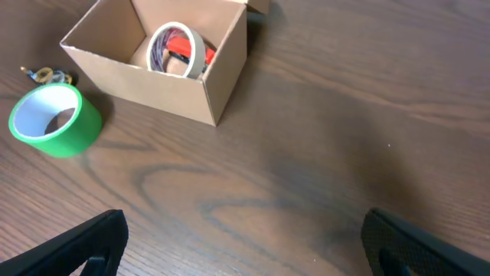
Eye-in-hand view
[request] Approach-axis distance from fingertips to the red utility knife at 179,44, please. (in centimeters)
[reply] 33.1cm or so.
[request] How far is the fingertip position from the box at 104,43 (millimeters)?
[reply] 367mm.
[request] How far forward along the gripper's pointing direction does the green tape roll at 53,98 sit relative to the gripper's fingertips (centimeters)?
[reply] Roughly 26.4cm.
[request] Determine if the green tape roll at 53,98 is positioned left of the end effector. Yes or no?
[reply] yes
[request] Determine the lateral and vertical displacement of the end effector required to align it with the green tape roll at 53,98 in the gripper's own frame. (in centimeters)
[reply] It's 26.8cm to the left and 2.3cm down in the gripper's frame.
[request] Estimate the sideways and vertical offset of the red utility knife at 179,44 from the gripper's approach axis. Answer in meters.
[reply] Go 0.099m to the left and 0.042m up.
